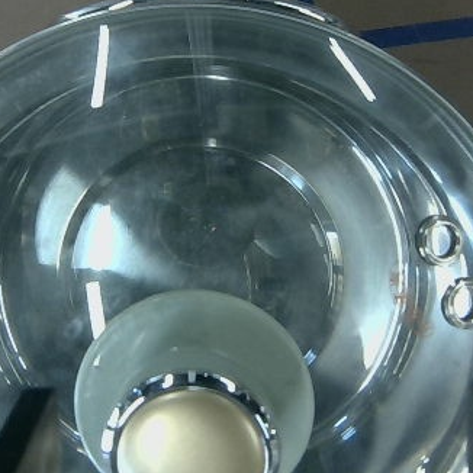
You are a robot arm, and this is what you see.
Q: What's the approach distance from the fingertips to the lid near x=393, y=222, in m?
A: About 0.090 metres.
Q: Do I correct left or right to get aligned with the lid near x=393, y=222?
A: Right.
